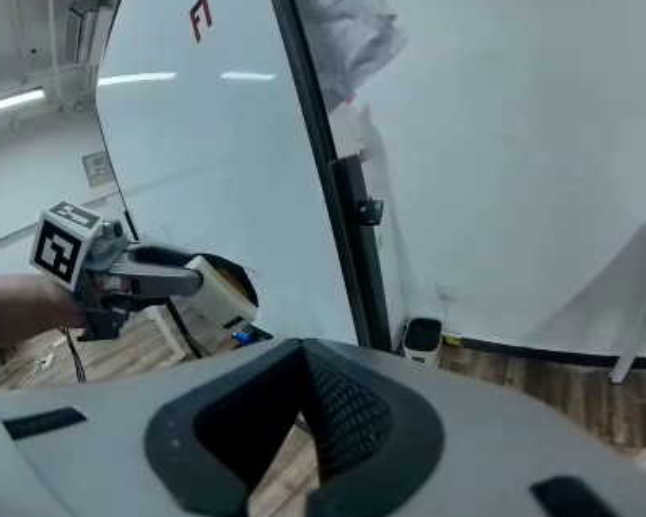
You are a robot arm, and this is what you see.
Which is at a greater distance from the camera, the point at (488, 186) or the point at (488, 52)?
The point at (488, 186).

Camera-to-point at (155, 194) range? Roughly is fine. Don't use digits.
Fifty-eight centimetres.

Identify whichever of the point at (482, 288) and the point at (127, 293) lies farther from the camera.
The point at (482, 288).

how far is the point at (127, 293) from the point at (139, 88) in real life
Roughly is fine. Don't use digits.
Fifty-one centimetres.

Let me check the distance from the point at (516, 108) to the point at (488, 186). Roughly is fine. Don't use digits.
Thirty-two centimetres.

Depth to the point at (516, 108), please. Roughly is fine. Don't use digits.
Sixty-seven centimetres.

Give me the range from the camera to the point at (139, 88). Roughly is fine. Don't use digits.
Forty centimetres.

